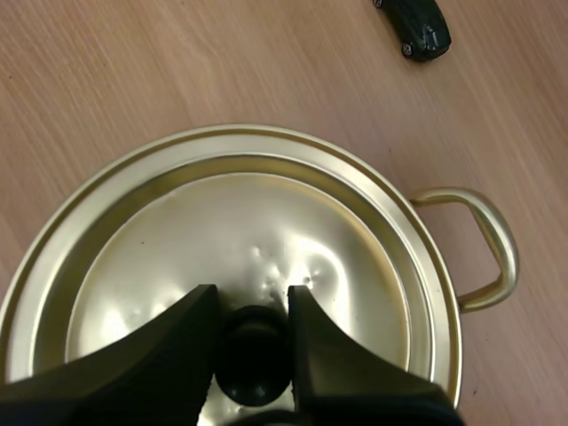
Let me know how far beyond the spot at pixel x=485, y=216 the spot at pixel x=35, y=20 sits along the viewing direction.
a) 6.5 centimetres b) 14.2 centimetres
a)
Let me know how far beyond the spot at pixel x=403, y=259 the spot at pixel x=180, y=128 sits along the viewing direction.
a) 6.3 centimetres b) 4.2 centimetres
a)
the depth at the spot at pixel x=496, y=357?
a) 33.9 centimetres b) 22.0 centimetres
b)
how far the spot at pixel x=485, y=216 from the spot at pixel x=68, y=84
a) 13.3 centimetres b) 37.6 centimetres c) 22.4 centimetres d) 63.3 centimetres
c)
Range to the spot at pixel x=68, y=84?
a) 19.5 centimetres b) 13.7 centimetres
a)
